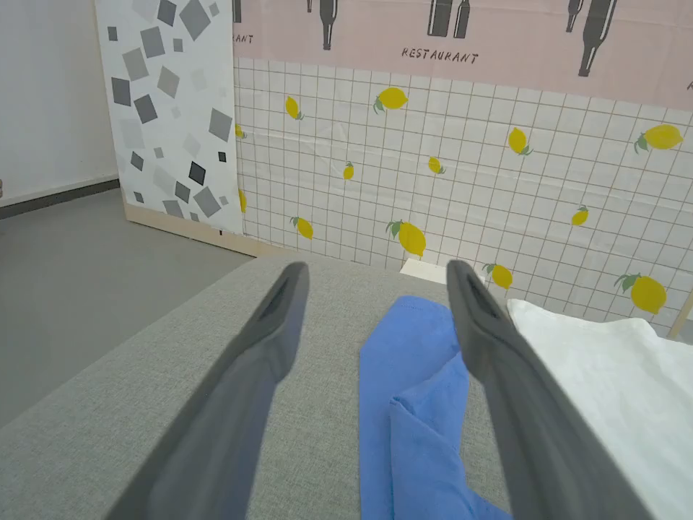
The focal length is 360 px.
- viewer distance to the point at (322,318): 39 cm
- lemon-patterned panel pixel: (480,180)
